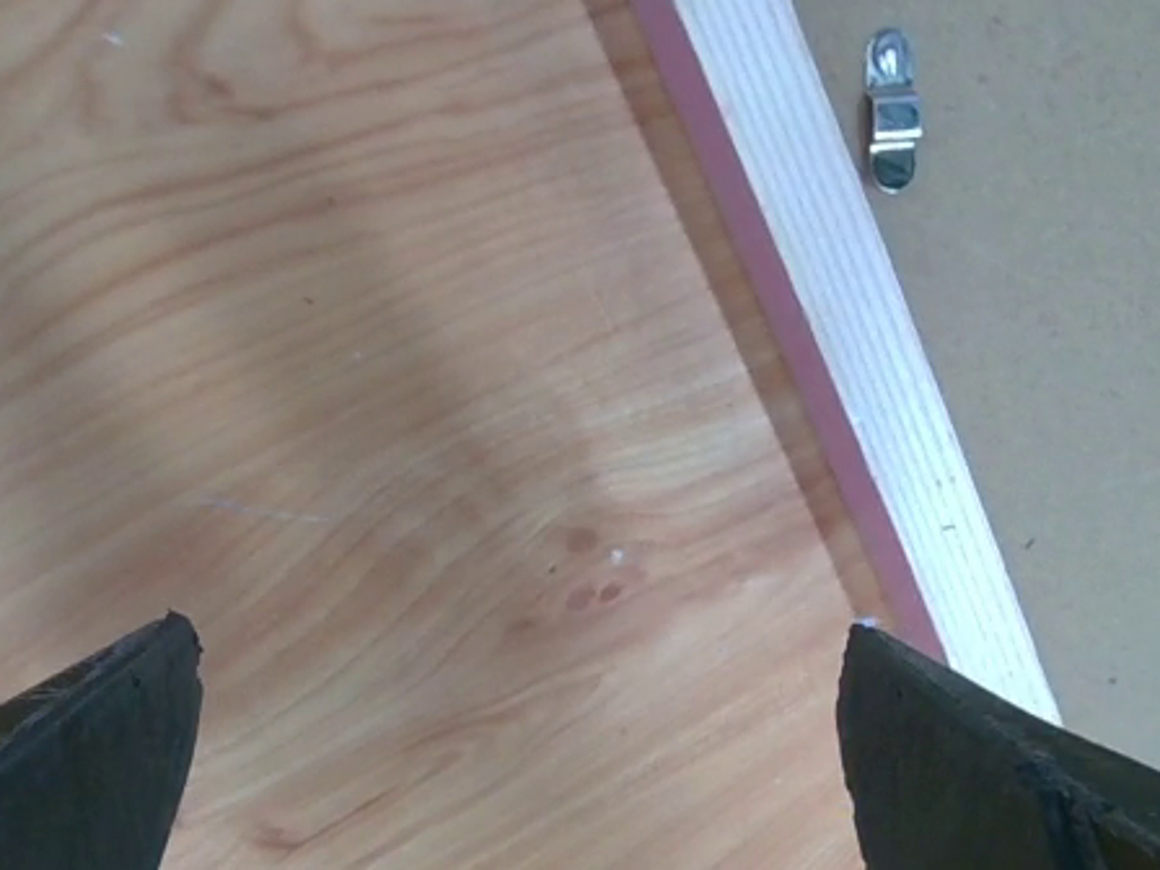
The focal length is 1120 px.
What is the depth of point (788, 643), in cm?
20.8
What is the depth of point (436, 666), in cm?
19.8
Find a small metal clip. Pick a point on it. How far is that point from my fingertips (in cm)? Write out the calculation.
Where the fingertips would meet: pixel (514, 648), depth ≈ 14.9 cm
Small metal clip: pixel (889, 66), depth ≈ 17.4 cm
Ahead = object depth − fingertip depth = 17.4 − 14.9 = 2.5 cm
Right of the fingertips ≈ 5.8 cm
Down from the fingertips ≈ -8.8 cm
Distance = √(ahead² + right² + down²) = √(2.5² + 5.8² + (-8.8)²) = 10.8 cm
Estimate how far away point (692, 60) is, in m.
0.169
